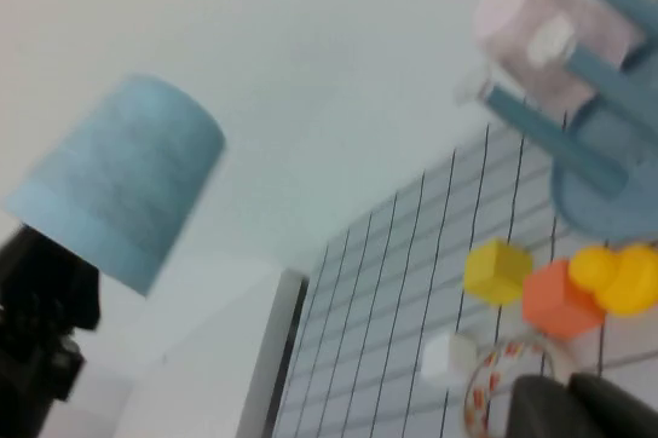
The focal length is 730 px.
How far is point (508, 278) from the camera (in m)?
0.503
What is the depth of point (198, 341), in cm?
104.5
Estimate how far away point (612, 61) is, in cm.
45.7
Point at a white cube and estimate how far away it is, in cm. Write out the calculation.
Position in the image: (449, 358)
Opposite edges: (422, 356), (477, 364)
Size in pixels = sqrt((477 - 422)^2 + (364 - 356)^2) = 56 px
Actual size ≈ 4.1 cm
Depth = focal length * actual size / size in pixels = 730 * 4.1 / 56 = 53.4 cm
